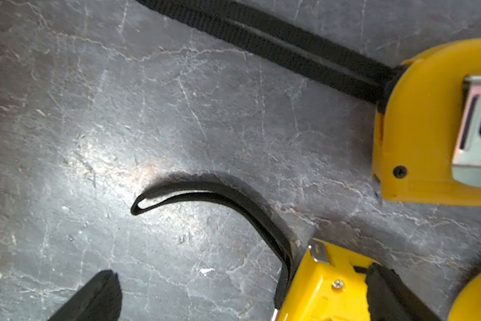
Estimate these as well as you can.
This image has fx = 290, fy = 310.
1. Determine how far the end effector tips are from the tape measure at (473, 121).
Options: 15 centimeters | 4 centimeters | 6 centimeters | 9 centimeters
9 centimeters
